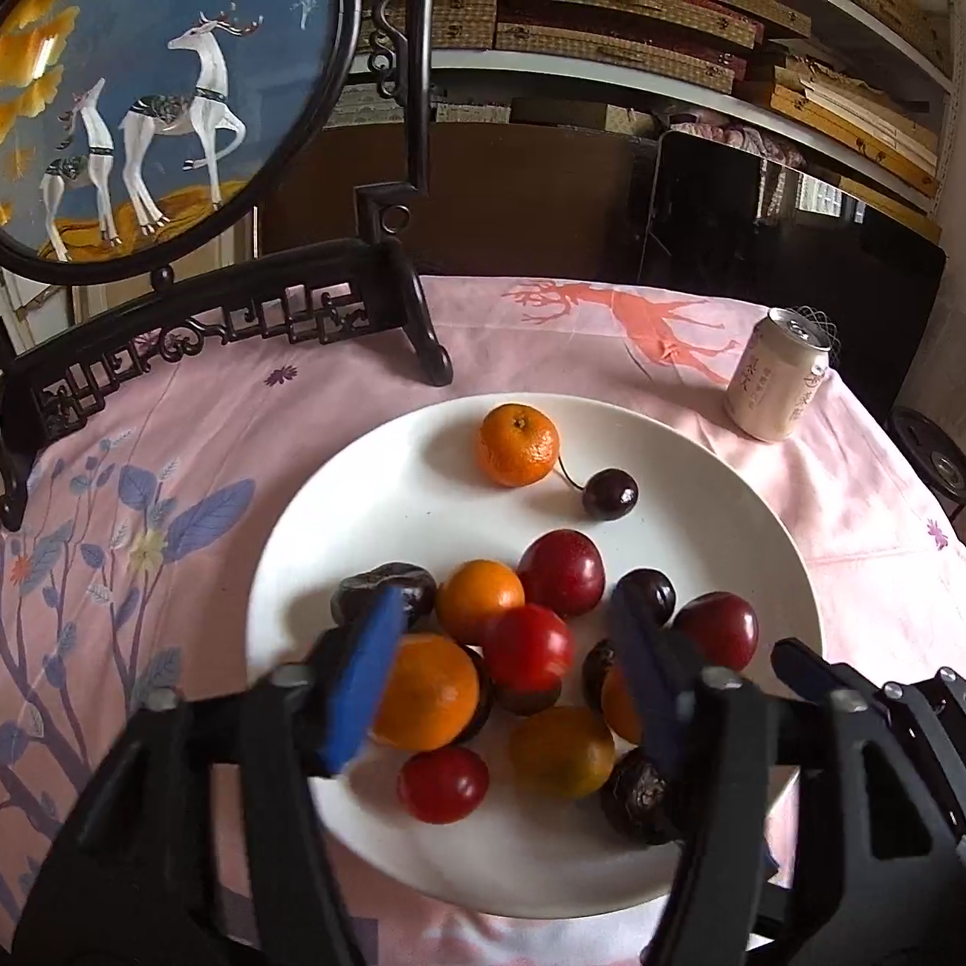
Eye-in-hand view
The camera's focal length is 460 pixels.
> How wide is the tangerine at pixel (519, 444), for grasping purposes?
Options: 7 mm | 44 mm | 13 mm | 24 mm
44 mm
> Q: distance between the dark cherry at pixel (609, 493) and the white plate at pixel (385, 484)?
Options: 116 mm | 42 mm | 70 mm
116 mm
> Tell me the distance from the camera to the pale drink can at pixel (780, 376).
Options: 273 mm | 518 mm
273 mm
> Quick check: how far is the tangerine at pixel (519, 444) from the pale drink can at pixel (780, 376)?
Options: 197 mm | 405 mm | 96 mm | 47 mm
197 mm
